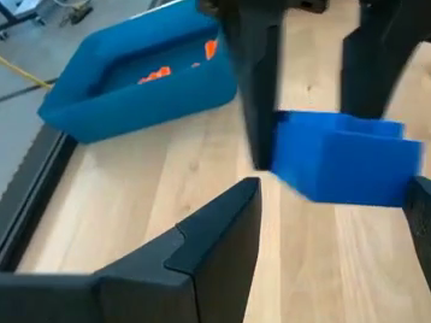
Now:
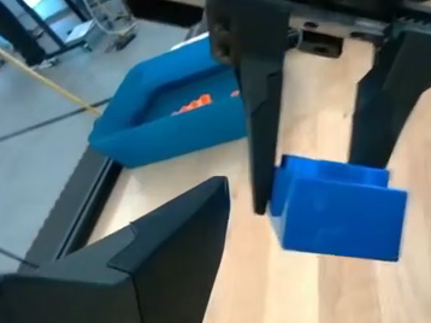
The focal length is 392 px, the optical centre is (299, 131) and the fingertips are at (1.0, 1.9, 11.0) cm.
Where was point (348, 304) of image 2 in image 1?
[310, 272]
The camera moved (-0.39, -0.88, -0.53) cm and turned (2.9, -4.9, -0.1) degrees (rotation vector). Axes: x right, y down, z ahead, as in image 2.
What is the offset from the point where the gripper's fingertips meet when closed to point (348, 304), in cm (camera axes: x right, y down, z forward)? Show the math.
Same point in image 1: (310, 272)
Lens distortion: small
With the camera's turn undone = (310, 272) rotated by (-2.9, 4.9, 0.1) degrees = (344, 296)
Disparity in y = 296 - 304 = -8 px, too small to triangulate
Estimated depth ≈ 29.1 cm
Right of the camera = (x - centre x) · depth / focal length = (348 - 299) · 29.1 / 392 = 3.6 cm
Down from the camera = (y - centre y) · depth / focal length = (304 - 131) · 29.1 / 392 = 12.8 cm
Offset = (right, down, depth) - fingertips = (3.6, 12.8, 29.1) - (1.0, 1.9, 11.0) = (2.6, 10.9, 18.1) cm
If I closed now, would that point be between the fingertips? no
